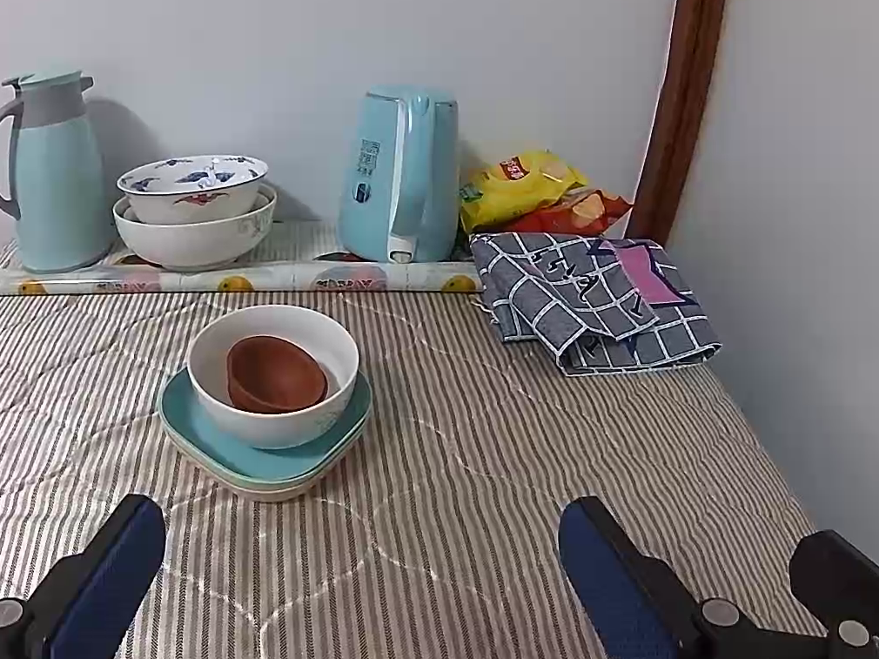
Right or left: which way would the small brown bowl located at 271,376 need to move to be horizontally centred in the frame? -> Right.
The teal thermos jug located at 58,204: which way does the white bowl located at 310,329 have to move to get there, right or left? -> Left.
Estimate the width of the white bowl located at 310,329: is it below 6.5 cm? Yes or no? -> No.
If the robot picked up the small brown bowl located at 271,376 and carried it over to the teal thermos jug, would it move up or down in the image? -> Up.
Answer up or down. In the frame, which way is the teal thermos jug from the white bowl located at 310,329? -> Up.
